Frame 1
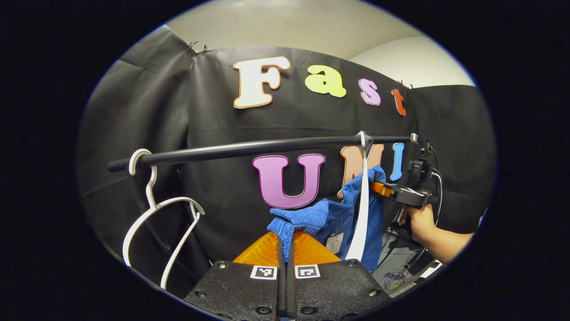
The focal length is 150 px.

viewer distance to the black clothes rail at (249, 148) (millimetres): 157
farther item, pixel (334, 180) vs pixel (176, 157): pixel (334, 180)
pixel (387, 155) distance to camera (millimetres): 703
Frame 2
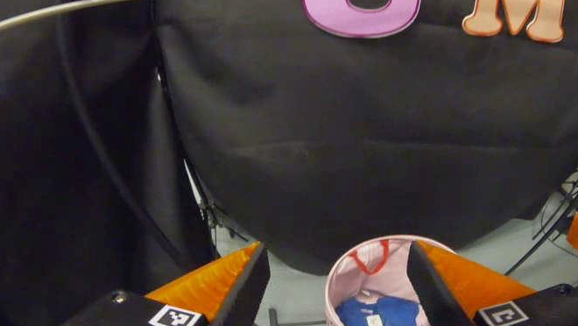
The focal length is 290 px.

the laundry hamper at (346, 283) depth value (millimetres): 713
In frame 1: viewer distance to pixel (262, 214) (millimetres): 605
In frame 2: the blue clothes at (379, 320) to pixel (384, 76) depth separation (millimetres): 153
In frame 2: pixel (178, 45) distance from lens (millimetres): 555
